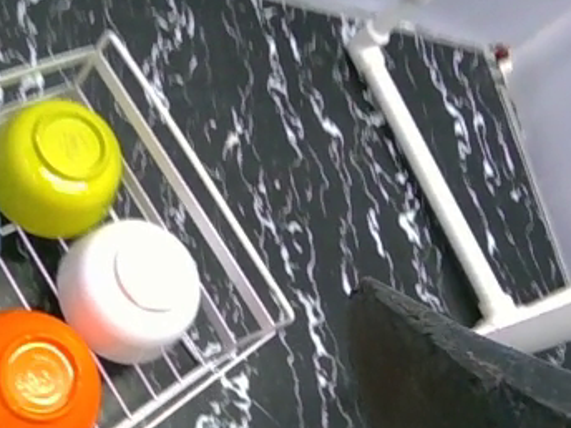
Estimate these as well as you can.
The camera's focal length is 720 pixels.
<question>Could you tell me how far apart the spot at pixel (178, 77) and the spot at pixel (444, 143) really are?</question>
<answer>My estimate is 0.371 m.</answer>
<question>How far does the camera sit from the spot at pixel (203, 146)?</question>
<answer>It's 0.717 m away.</answer>
<question>Quick one: depth of the spot at pixel (322, 269)?</question>
<answer>It's 0.741 m away.</answer>
<question>am i right that the spot at pixel (527, 392) is further from camera than the spot at pixel (178, 77)
(yes/no)</question>
<answer>no</answer>
<question>What's the range from the camera to the spot at pixel (307, 143)?</question>
<answer>That's 0.808 m.</answer>
